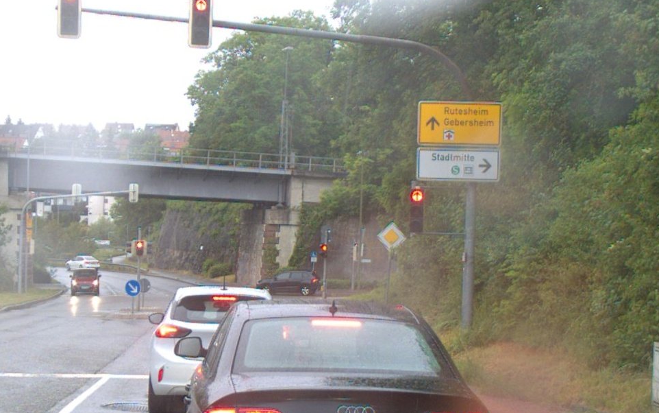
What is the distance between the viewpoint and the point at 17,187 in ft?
249

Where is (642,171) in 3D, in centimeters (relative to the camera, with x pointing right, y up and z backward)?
(396, 42, -1442)

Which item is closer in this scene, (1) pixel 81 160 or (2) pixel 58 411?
(2) pixel 58 411

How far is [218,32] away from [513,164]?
7.84 metres

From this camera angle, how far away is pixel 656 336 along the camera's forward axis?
13.2 meters

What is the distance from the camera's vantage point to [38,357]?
69.1 ft

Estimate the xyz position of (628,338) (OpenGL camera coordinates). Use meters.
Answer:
(3.72, -1.57, -14.04)

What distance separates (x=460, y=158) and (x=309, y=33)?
12.1 feet

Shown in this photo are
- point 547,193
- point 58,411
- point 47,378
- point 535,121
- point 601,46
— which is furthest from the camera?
point 535,121

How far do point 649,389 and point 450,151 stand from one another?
958 cm

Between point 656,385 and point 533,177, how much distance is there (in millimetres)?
9870

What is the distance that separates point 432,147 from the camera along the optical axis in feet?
70.8

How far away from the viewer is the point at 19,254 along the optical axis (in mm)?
75277

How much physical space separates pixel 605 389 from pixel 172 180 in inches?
2661

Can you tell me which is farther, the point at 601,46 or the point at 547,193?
the point at 601,46

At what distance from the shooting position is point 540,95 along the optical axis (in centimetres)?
2428

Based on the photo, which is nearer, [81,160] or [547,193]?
[547,193]

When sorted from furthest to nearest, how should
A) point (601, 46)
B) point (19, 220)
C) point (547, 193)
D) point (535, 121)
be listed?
point (19, 220) → point (535, 121) → point (601, 46) → point (547, 193)

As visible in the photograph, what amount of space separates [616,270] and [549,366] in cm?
227

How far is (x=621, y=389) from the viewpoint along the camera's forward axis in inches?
527

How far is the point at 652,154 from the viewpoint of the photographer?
46.1ft

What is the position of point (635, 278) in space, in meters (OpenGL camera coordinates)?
(3.86, -0.87, -14.31)

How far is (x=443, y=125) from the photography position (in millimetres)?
21598
